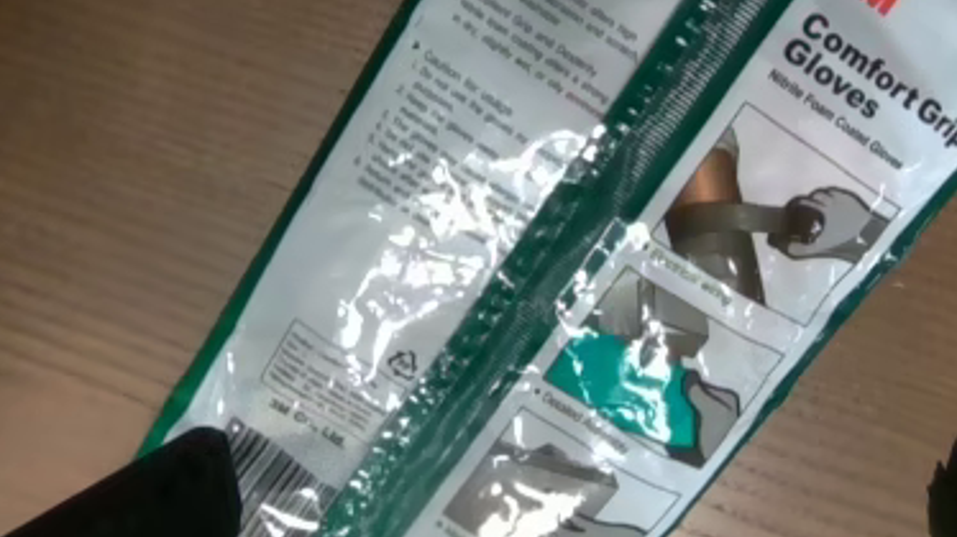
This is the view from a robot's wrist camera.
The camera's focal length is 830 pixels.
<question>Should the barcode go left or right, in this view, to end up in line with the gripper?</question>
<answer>right</answer>
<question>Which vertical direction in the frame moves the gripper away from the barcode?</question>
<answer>up</answer>
